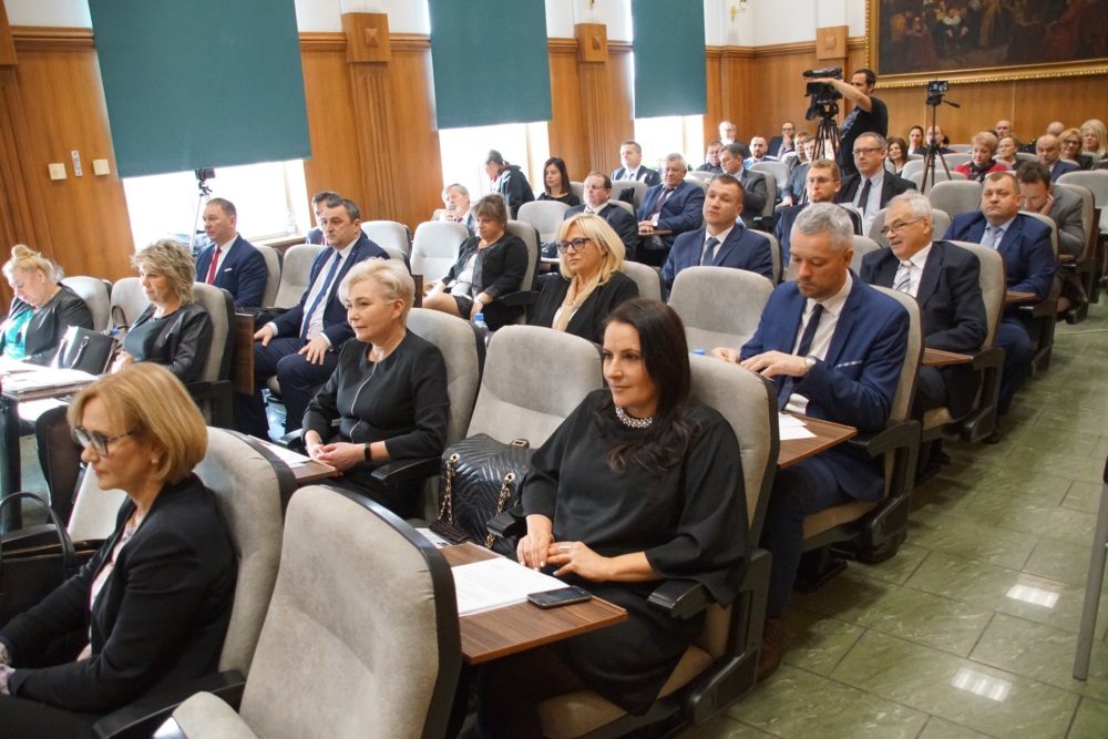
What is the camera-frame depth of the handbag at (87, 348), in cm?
344.7
